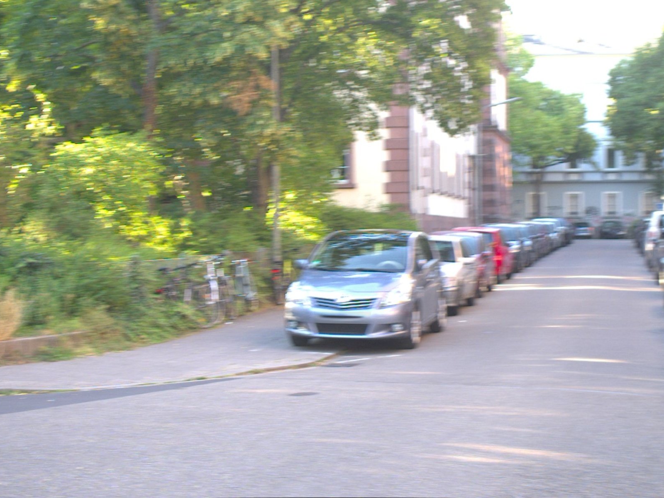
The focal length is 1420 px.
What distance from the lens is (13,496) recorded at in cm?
874

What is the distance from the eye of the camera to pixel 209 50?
1115 inches

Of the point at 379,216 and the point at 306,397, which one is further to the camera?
the point at 379,216

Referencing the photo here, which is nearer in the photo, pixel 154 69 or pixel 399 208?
pixel 154 69

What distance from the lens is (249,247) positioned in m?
26.2

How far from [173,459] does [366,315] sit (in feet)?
29.9

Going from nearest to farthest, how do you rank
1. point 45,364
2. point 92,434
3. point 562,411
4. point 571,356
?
point 92,434 → point 562,411 → point 45,364 → point 571,356

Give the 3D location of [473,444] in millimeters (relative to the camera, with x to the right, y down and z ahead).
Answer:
(1069, 1465, 10746)

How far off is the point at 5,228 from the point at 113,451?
9.46 m

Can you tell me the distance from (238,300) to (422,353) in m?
5.31

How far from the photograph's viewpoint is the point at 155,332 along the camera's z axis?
65.6 ft

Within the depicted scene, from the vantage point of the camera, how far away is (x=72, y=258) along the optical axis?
2062 centimetres

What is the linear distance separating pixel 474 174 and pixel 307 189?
37.6 metres

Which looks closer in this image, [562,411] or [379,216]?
[562,411]

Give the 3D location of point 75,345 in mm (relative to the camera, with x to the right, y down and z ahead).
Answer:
(-3188, 1195, 17660)

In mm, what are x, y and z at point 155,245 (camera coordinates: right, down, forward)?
(-3068, -52, 24730)

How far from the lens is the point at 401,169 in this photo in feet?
172

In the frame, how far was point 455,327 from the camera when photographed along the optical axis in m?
23.1

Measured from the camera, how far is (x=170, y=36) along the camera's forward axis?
26.2 m

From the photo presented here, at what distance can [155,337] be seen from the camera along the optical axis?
19.9m

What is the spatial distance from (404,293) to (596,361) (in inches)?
113

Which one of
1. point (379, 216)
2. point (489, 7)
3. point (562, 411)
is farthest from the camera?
point (379, 216)

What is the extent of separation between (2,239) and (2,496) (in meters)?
14.0
